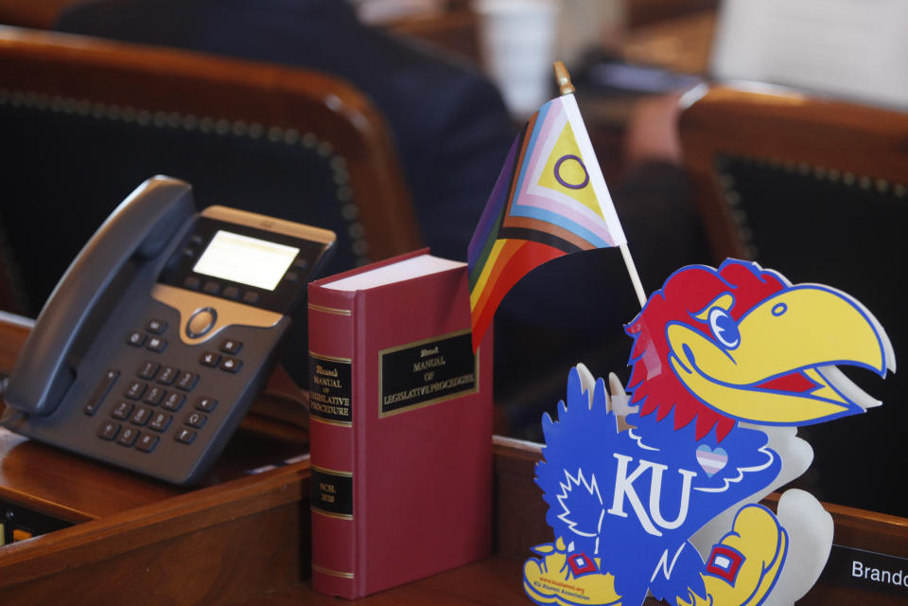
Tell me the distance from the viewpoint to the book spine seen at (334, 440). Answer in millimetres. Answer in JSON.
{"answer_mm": 1082}
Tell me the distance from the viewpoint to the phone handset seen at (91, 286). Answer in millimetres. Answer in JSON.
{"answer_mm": 1201}
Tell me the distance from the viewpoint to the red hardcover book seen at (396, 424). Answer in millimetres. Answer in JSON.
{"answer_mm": 1094}
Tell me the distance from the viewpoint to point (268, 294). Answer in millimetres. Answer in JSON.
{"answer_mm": 1181}
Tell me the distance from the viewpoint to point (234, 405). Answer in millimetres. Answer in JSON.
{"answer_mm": 1136}
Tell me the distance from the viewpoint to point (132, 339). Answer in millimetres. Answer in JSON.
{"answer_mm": 1211}
